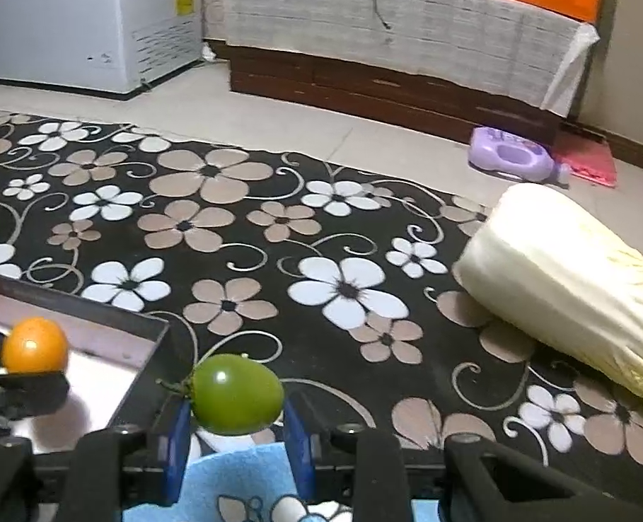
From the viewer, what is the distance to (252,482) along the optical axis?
0.667 ft

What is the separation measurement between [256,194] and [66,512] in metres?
0.380

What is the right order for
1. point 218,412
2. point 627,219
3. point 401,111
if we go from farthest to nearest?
point 401,111 > point 627,219 > point 218,412

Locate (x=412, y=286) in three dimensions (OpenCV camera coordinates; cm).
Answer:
(6.3, 1.7, 35.5)

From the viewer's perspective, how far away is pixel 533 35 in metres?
1.378

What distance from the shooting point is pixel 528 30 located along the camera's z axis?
1377 millimetres

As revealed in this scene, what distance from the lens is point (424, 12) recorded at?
57.49 inches

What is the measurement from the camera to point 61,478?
7.7 cm

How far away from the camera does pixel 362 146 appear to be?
158.9 centimetres

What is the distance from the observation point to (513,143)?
1.512m

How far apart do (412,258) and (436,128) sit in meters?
1.401

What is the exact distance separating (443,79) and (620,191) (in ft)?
2.388

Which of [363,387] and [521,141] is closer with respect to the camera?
[363,387]

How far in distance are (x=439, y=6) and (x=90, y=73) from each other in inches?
49.35

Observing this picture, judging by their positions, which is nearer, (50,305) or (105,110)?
(50,305)

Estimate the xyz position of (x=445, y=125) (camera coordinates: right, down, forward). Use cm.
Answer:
(41.8, -44.1, 166.1)

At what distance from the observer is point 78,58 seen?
1713mm

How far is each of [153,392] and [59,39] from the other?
192.8cm

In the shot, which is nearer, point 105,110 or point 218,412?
point 218,412

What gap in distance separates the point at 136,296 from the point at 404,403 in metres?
0.178

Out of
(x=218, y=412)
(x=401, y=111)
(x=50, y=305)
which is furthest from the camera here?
(x=401, y=111)

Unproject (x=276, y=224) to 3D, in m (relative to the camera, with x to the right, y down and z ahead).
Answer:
(-0.034, -0.028, 0.399)

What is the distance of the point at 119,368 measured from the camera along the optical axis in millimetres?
268
